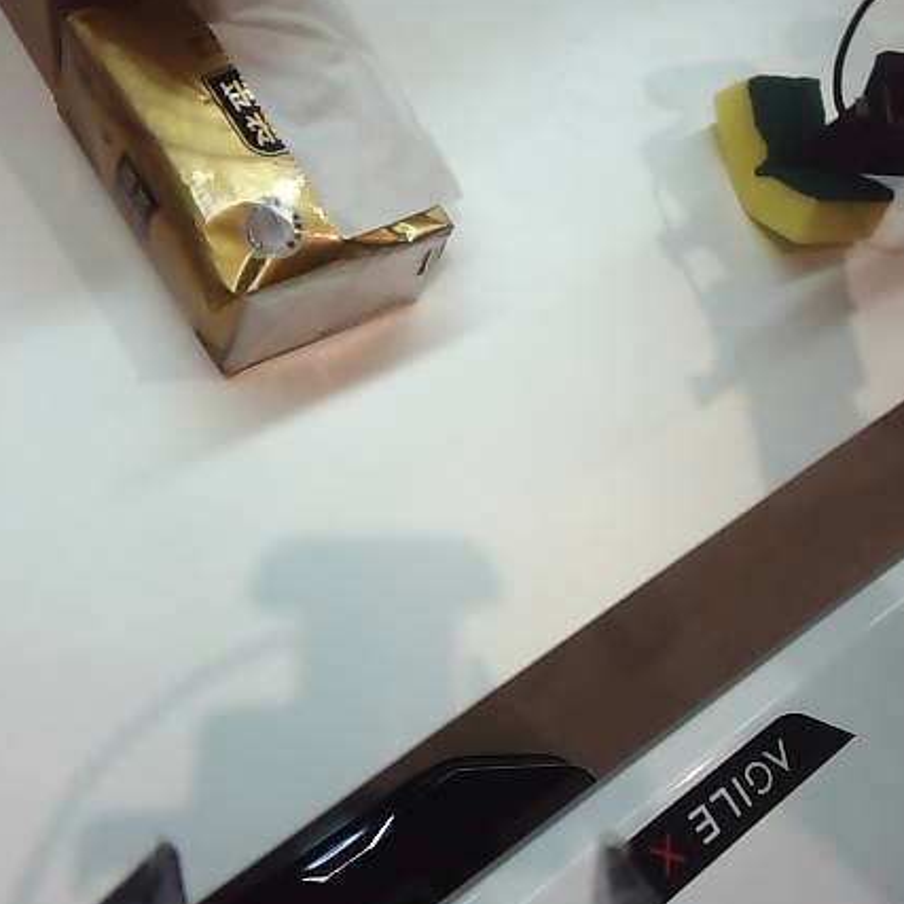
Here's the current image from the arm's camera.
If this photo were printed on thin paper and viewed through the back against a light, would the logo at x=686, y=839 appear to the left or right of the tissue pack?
Left.
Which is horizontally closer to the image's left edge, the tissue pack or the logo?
The tissue pack.
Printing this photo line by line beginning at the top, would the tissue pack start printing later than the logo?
No.
